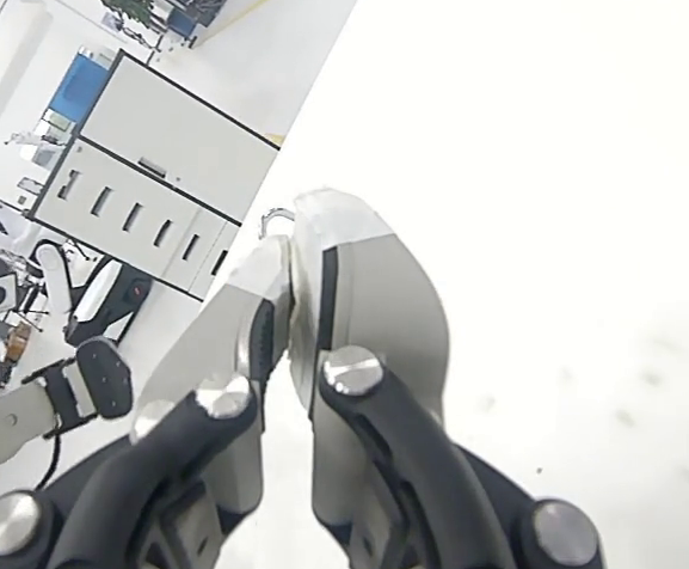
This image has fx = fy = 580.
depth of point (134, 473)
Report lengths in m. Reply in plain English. 0.073 metres.
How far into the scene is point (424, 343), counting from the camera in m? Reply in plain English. It's about 0.106 metres away.
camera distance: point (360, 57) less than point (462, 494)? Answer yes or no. No.
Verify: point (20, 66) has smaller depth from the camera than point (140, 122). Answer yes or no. No.
